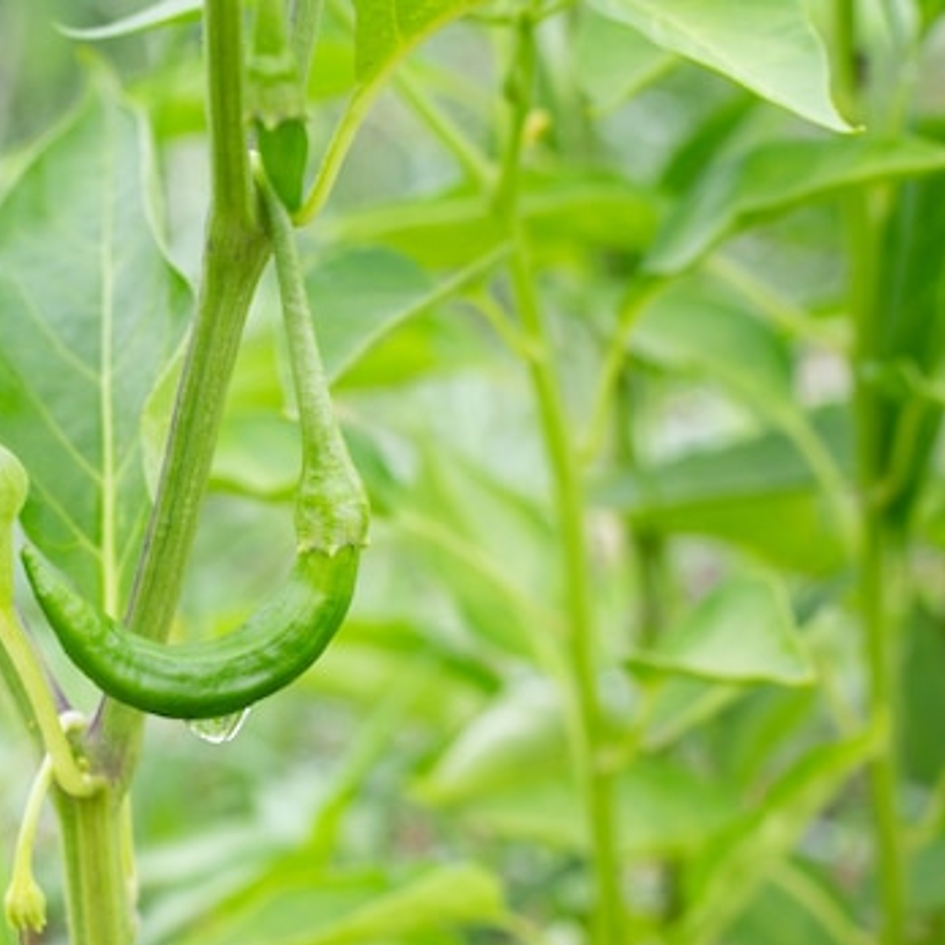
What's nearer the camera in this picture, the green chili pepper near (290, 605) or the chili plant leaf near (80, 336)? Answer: green chili pepper
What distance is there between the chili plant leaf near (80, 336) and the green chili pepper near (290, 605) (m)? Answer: 0.115
